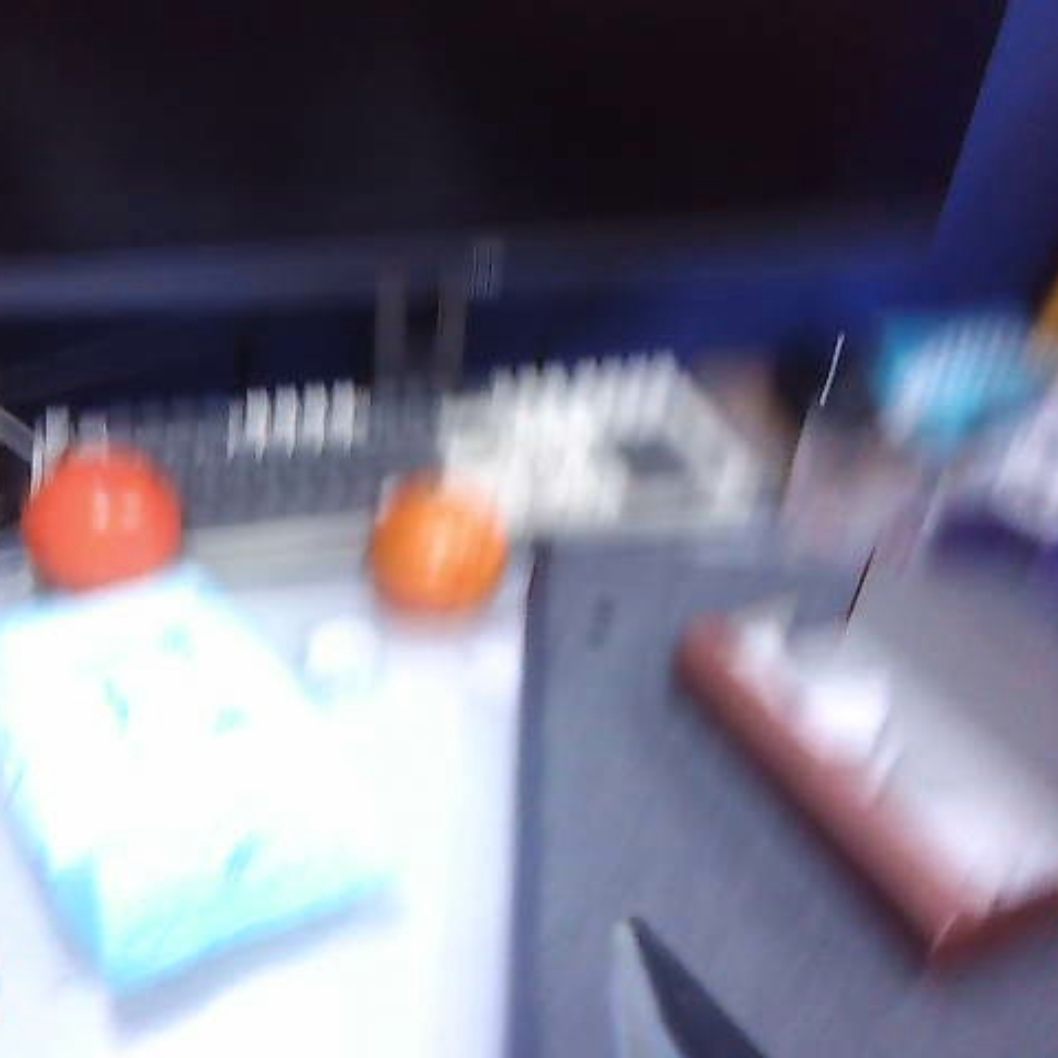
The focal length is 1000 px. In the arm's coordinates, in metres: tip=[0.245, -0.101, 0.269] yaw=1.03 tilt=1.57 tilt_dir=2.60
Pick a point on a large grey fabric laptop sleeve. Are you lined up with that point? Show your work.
Large grey fabric laptop sleeve: at (662, 818)
Where the gripper would land if it went straight down: below the picture
Gap right in the picture: about 0.108 m
Gap up in the picture: about 0.233 m
Picture right, in the arm's axes = (cos(yaw), sin(yaw)) = (cos(1.03), sin(1.03)) = (0.515, 0.857)
Picture up, in the arm's axes = (-sin(yaw), cos(yaw)) = (-0.857, 0.515)
Move = gap right * picture right + gap up * picture up = 0.108 * (0.515, 0.857) + 0.233 * (-0.857, 0.515) = (-0.144, 0.213) m
New position = tip + move = (0.245, -0.101) + (-0.144, 0.213) = (0.101, 0.112) m
Length of the move = sqrt((-0.144)^2 + 0.213^2) = 0.257 m
Lined up (within 0.02 m)? 0.257 >= 0.02, so no
